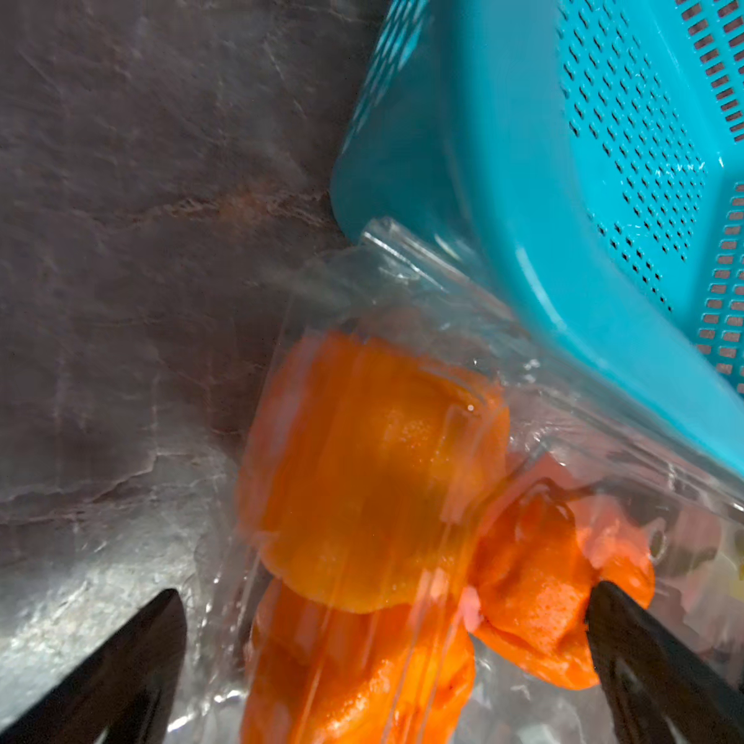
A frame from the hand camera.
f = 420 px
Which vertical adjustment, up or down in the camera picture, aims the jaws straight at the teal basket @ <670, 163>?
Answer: up
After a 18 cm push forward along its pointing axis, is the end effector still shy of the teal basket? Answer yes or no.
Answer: Yes
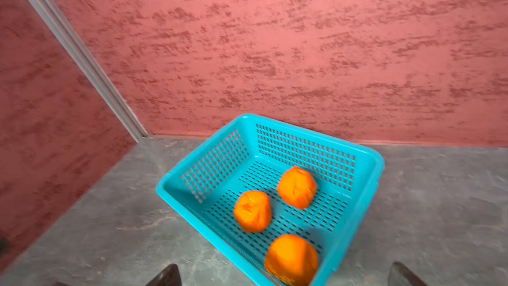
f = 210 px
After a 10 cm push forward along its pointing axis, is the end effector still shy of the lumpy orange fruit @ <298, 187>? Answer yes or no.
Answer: Yes
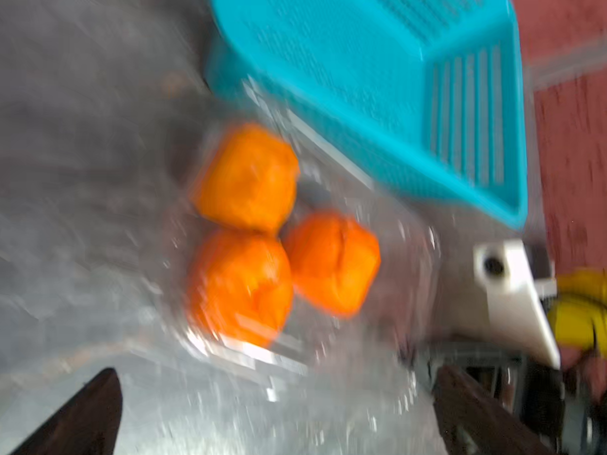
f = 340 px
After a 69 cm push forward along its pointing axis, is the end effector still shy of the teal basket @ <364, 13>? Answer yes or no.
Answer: No
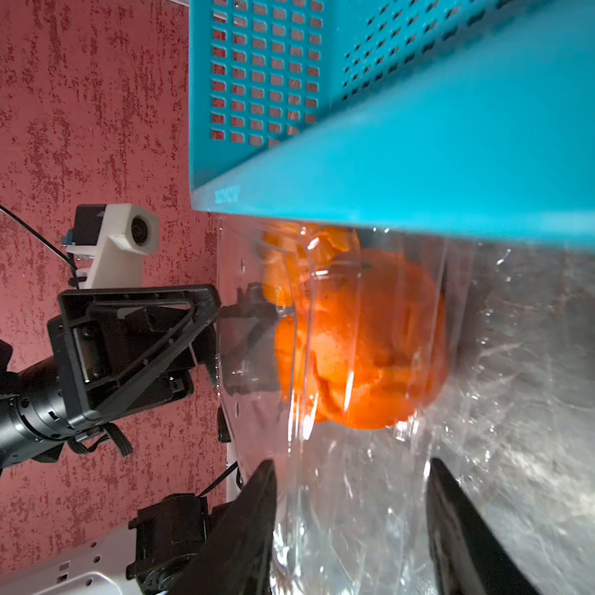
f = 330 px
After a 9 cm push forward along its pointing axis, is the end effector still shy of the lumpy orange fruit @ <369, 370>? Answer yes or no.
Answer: No
